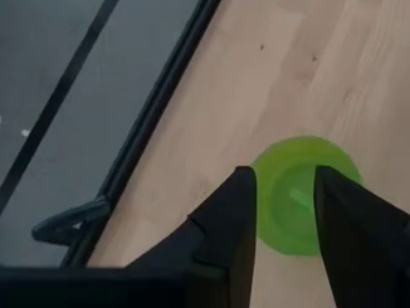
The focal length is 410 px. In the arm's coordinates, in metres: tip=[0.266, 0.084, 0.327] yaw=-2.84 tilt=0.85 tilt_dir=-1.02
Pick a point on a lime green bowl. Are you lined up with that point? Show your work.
Lime green bowl: at (302, 191)
Going straight down, the gripper lands at: (355, 282)
Error right in the image ≈ -0.046 m
Error up in the image ≈ 0.093 m
Image right, in the arm's axes = (cos(yaw), sin(yaw)) = (cos(-2.84), sin(-2.84)) = (-0.955, -0.297)
Image up, in the arm's axes = (-sin(yaw), cos(yaw)) = (0.297, -0.955)
Move = error right * image right + error up * image up = -0.046 * (-0.955, -0.297) + 0.093 * (0.297, -0.955) = (0.072, -0.075) m
Goal = tip + move = (0.266, 0.084) + (0.072, -0.075) = (0.338, 0.009) m
Distance to move = sqrt(0.072^2 + (-0.075)^2) = 0.104 m
Lined up (within 0.02 m)? 0.104 >= 0.02, so no
